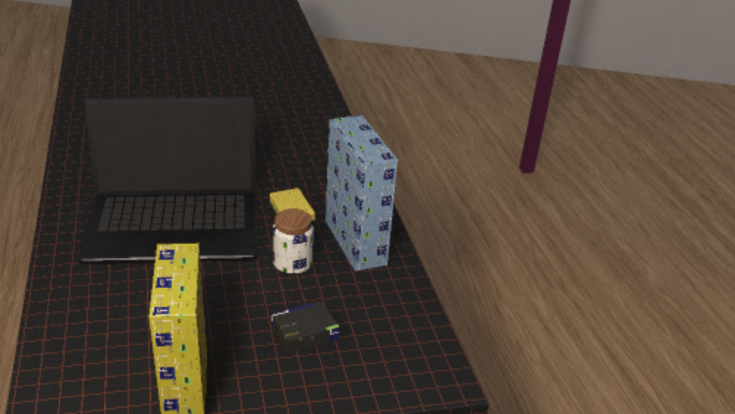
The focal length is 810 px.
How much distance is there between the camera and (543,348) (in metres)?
2.46

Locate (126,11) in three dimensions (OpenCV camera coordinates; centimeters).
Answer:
(-70.6, -57.4, 236.3)

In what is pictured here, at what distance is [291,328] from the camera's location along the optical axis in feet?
4.03

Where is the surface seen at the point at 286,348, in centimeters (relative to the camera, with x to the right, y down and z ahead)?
(-12.3, 21.4, 121.9)

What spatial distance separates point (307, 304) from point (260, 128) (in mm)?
643

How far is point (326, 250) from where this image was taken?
4.751 feet

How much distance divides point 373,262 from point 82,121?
0.81m

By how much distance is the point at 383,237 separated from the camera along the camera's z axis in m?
1.38

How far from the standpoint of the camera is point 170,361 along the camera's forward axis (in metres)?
1.01

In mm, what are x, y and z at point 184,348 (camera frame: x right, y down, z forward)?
(-231, 178, 1004)

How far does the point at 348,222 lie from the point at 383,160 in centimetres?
15.0

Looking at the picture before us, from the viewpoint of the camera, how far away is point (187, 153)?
152.0 cm

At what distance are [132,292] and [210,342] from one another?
18.2 centimetres

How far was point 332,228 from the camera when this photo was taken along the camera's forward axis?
1490 millimetres

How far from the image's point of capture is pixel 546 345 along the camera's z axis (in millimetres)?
2473

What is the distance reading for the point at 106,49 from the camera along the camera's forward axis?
6.984 feet

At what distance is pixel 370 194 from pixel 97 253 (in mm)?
485
